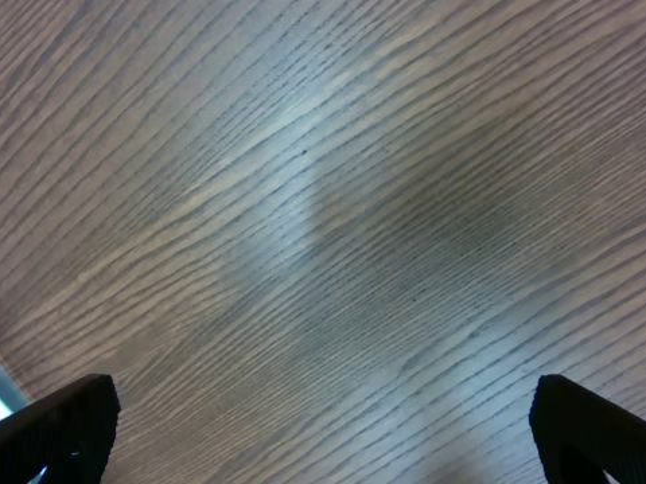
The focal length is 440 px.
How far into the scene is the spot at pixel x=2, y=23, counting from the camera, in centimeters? Its depth is about 24.9 centimetres.
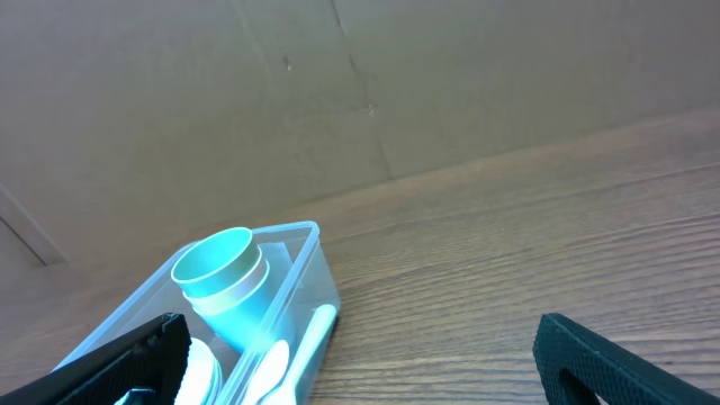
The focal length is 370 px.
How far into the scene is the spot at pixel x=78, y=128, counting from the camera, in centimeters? Its depth is about 67.6 centimetres.
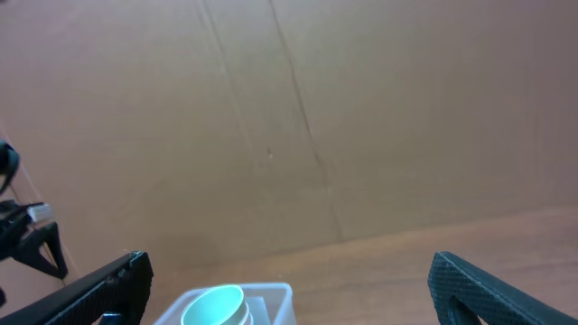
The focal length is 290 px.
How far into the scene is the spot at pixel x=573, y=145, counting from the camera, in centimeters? Its depth is about 50.7 centimetres.
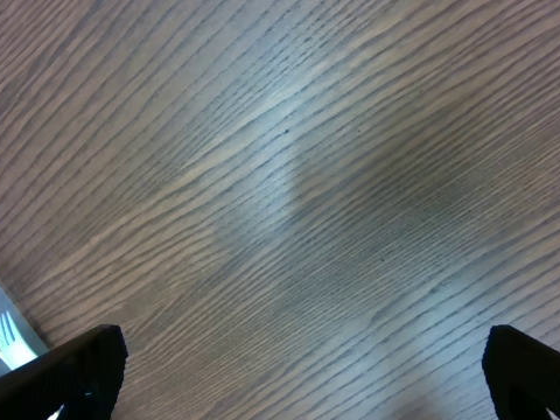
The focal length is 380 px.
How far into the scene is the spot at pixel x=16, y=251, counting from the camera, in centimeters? Its depth is about 30.2 centimetres.
